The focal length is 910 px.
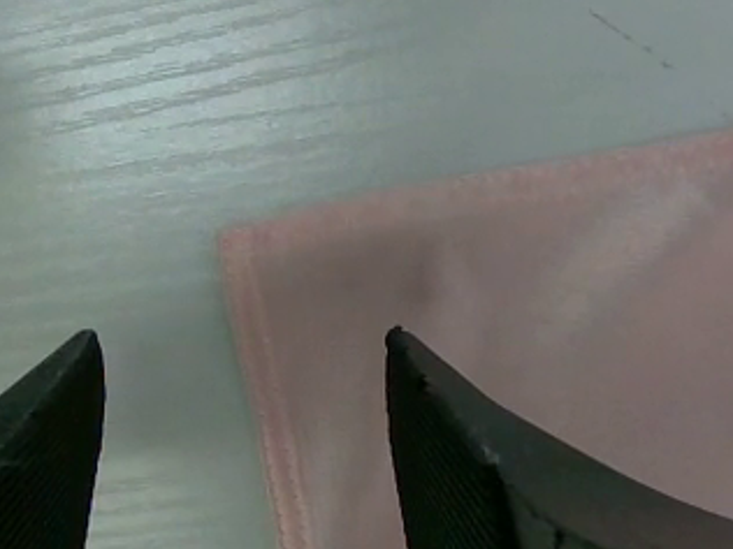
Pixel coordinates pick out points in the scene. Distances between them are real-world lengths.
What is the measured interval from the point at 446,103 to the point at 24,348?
4.00 inches

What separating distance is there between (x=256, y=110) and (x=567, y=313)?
7.7 cm

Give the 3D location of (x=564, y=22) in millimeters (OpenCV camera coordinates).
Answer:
(40, -52, 189)

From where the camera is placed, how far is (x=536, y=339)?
0.194 m

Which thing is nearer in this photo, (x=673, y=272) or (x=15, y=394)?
(x=15, y=394)

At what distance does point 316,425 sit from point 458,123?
0.069m

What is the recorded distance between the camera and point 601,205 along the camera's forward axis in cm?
19.3

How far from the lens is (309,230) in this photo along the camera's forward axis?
18.8cm

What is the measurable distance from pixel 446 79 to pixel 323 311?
0.054 meters

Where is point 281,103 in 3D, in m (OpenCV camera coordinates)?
(-0.018, -0.035, 0.185)

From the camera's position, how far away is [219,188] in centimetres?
18.5

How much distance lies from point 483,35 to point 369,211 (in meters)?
0.043

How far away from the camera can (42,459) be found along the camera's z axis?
10.1 centimetres

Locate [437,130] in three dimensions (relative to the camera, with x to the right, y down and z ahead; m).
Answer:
(0.014, -0.030, 0.189)

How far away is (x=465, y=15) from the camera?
18.7cm

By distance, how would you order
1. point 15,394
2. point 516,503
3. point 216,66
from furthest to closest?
point 216,66
point 15,394
point 516,503

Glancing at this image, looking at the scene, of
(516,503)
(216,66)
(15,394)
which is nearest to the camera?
(516,503)

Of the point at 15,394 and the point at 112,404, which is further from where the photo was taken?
the point at 112,404

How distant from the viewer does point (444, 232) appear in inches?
7.50

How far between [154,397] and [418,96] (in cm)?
8.3

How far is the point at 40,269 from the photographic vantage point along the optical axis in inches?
7.21

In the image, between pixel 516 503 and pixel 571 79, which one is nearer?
pixel 516 503

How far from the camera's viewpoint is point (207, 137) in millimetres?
184
